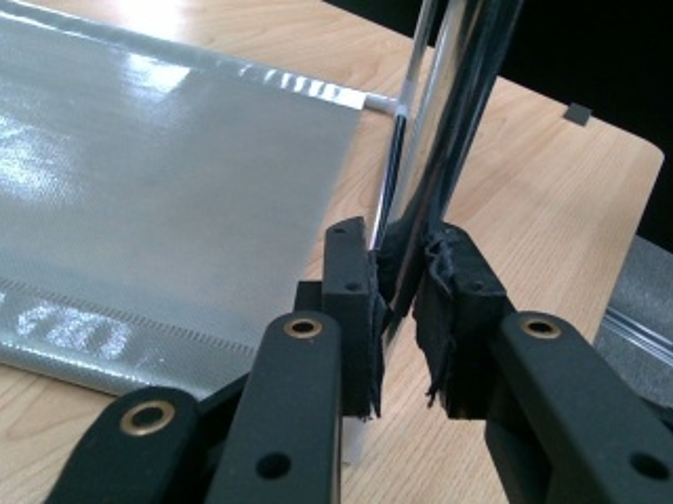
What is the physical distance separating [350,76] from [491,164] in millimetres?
147

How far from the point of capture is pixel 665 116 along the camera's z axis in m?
0.93

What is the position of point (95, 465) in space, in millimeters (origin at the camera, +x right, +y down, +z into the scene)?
(-27, 24, 52)

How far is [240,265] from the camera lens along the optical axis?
0.639 ft

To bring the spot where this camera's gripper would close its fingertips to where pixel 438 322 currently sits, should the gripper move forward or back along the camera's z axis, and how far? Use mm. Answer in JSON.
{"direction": "back", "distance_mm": 28}

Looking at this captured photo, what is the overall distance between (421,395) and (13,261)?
161mm

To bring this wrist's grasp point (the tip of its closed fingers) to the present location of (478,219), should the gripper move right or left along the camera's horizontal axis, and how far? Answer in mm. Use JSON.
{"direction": "right", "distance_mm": 68}

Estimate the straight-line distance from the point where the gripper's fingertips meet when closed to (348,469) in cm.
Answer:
6.5

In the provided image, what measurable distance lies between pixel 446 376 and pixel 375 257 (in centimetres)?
2.9

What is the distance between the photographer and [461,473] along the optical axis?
0.14 m

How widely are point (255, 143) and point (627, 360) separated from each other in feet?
4.13

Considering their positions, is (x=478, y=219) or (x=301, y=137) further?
(x=301, y=137)

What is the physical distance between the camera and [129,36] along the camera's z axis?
348mm

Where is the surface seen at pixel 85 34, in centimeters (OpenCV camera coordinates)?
(-18.4, -16.0, 33.7)

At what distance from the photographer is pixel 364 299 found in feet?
0.26

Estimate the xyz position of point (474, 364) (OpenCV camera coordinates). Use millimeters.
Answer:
(24, 20, 80)

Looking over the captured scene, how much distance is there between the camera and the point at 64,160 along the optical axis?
225mm

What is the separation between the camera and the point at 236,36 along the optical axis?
398 millimetres

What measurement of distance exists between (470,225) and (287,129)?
13.0 centimetres

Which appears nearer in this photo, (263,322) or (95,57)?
(263,322)

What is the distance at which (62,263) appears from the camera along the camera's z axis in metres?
0.18

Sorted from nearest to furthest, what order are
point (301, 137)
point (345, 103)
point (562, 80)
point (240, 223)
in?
point (240, 223)
point (301, 137)
point (345, 103)
point (562, 80)

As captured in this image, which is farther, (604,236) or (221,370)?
(604,236)

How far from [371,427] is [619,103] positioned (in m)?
1.06

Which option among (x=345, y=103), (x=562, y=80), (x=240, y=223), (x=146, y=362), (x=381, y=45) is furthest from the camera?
(x=562, y=80)

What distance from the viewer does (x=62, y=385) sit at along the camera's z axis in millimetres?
143

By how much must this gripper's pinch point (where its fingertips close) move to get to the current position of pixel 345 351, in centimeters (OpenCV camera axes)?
(-1.1, 1.0, -3.3)
